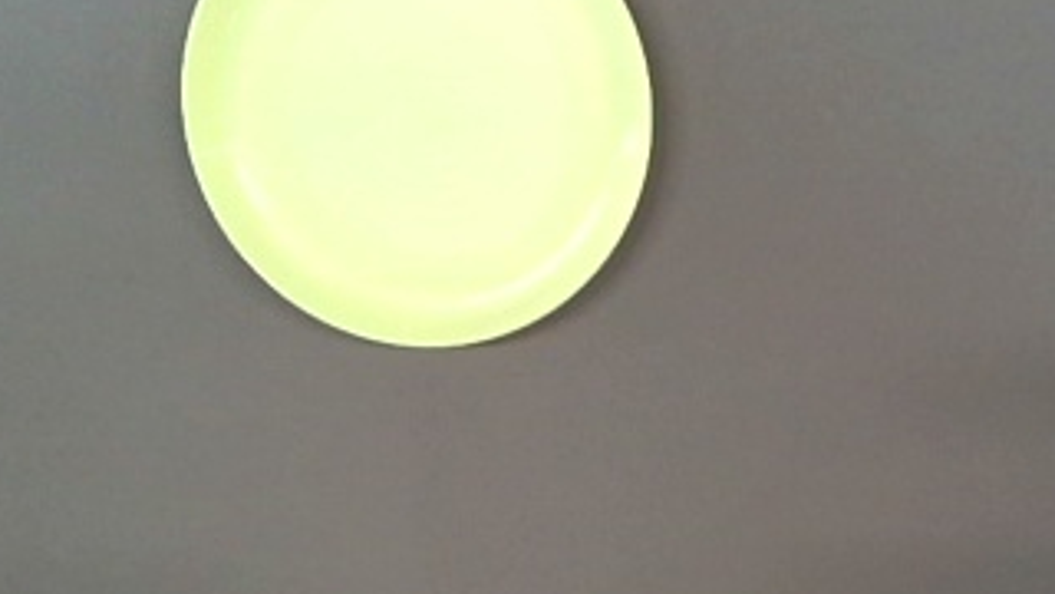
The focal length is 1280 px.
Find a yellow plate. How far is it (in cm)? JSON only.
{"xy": [417, 107], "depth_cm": 51.3}
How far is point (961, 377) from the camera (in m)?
0.55
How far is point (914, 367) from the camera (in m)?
0.55
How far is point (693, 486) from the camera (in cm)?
56.8
